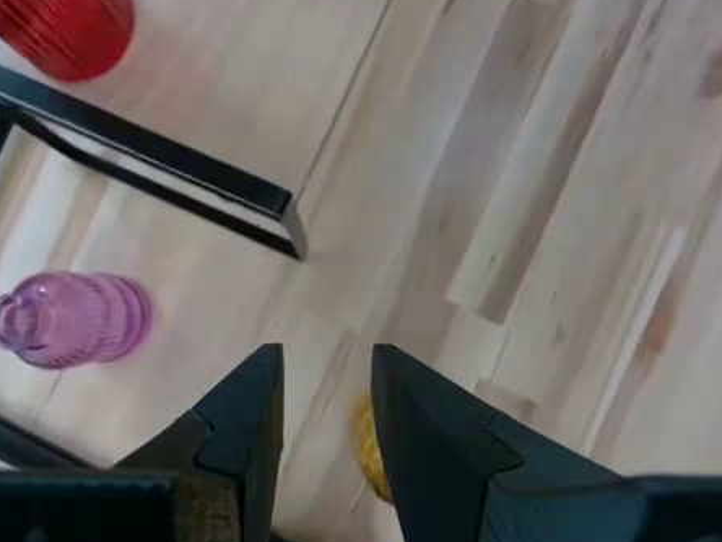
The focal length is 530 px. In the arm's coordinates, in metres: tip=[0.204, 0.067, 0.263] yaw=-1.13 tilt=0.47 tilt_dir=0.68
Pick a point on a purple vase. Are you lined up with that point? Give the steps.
Purple vase: at (72, 319)
Going straight down, the gripper lands at: (347, 344)
Offset right in the picture ≈ -0.158 m
Offset up in the picture ≈ 0.017 m
Picture right, in the arm's axes = (cos(yaw), sin(yaw)) = (cos(-1.13), sin(-1.13)) = (0.427, -0.904)
Picture up, in the arm's axes = (-sin(yaw), cos(yaw)) = (0.904, 0.427)
Move = offset right · picture right + offset up · picture up = -0.158 · (0.427, -0.904) + 0.017 · (0.904, 0.427) = (-0.052, 0.150) m
Target = tip + move = (0.204, 0.067) + (-0.052, 0.150) = (0.152, 0.217) m
Distance to move = √((-0.052)² + 0.150²) = 0.159 m
Lined up (within 0.02 m)? 0.159 ≥ 0.02, so no
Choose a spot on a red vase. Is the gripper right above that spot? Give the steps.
Red vase: at (60, 18)
Going straight down, the gripper lands at: (347, 344)
Offset right in the picture ≈ -0.113 m
Offset up in the picture ≈ 0.137 m
Picture right, in the arm's axes = (cos(yaw), sin(yaw)) = (cos(-1.13), sin(-1.13)) = (0.427, -0.904)
Picture up, in the arm's axes = (-sin(yaw), cos(yaw)) = (0.904, 0.427)
Move = offset right · picture right + offset up · picture up = -0.113 · (0.427, -0.904) + 0.137 · (0.904, 0.427) = (0.076, 0.161) m
Target = tip + move = (0.204, 0.067) + (0.076, 0.161) = (0.280, 0.228) m
Distance to move = √(0.076² + 0.161²) = 0.178 m
Lined up (within 0.02 m)? 0.178 ≥ 0.02, so no
